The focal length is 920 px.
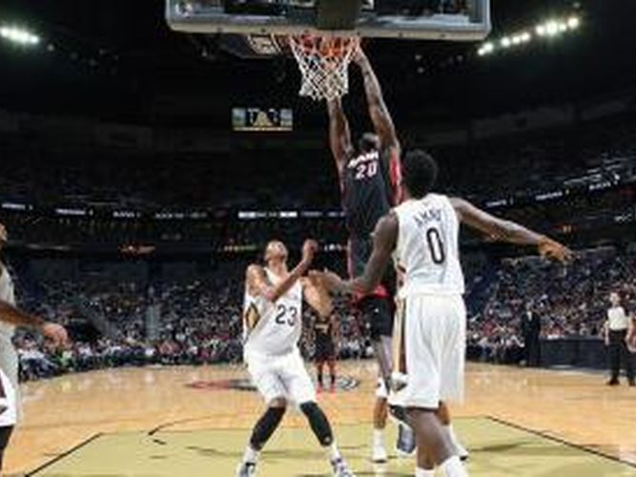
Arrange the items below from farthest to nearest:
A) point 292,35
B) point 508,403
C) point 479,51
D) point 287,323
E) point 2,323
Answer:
point 479,51
point 508,403
point 292,35
point 287,323
point 2,323

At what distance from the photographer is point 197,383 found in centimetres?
2308

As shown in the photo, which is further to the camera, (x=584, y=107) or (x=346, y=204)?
(x=584, y=107)

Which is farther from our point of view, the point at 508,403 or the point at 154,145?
the point at 154,145

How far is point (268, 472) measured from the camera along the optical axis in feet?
27.4

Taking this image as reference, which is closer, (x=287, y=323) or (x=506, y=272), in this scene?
(x=287, y=323)

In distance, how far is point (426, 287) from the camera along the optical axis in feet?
17.9

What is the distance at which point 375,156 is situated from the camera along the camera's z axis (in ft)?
26.3

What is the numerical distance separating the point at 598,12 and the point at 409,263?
28869 mm

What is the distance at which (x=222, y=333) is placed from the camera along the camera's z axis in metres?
38.3

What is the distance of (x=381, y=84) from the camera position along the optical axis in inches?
1593

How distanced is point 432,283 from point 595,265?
31.1 meters

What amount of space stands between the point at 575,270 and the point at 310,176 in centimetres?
1351

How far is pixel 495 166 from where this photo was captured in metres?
41.1

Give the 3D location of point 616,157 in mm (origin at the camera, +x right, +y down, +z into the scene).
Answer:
(11736, -3168, 36042)

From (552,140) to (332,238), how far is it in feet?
35.0

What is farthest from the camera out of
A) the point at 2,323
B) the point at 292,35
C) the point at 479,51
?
the point at 479,51

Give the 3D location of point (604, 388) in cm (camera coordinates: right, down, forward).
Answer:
(551, 289, 1765)

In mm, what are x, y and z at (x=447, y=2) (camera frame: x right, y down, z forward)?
(1367, -2489, 9682)

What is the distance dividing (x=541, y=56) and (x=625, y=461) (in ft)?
98.8

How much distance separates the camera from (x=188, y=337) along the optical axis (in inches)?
1499

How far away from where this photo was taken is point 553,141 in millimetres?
39994

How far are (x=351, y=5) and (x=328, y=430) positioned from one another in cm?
411
